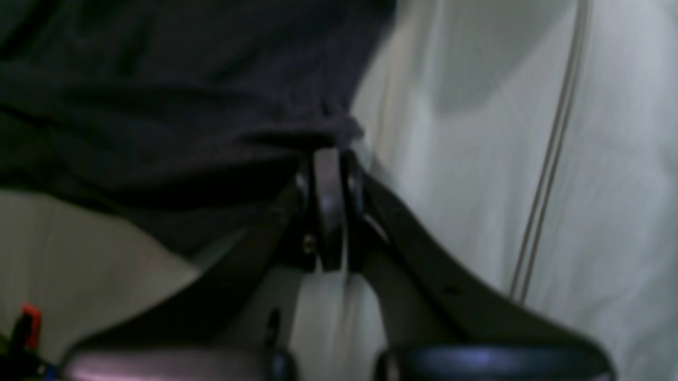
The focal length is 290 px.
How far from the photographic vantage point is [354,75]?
0.225 metres

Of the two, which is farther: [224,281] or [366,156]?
[366,156]

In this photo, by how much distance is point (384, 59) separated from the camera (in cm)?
22.5

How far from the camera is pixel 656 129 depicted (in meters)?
0.213

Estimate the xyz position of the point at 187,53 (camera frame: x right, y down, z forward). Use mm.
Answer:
(-119, -108, 226)

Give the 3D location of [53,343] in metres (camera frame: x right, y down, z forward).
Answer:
(-0.225, 0.120, 0.223)

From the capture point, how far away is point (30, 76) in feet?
0.701

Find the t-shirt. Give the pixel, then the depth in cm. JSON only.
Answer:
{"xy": [160, 79], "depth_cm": 21.5}

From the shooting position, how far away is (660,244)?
208 millimetres

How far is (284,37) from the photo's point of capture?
0.230 metres

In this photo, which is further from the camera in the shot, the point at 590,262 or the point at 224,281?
the point at 590,262

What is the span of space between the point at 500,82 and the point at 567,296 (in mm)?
165

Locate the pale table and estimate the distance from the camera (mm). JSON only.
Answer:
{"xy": [609, 184], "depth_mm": 212}

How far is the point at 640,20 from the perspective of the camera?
0.219m

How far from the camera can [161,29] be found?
232 mm

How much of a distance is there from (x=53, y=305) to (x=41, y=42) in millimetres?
212

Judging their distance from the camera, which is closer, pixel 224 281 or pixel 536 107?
pixel 224 281

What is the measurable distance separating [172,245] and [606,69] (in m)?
0.348

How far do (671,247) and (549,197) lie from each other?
96 millimetres
